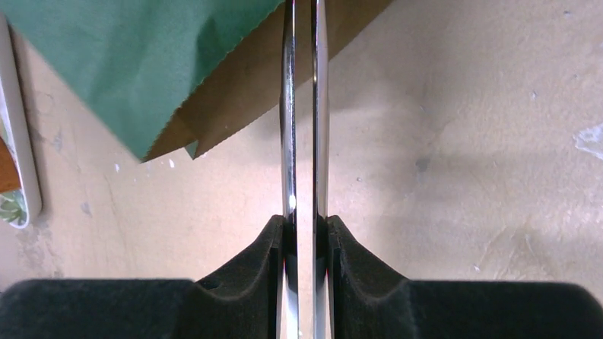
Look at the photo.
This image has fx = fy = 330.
to line up with the gripper, the brown slice at pixel (1, 179) should go in the frame to the right.
Direction to move the gripper sideways, toward the floral tray at pixel (16, 205): left.
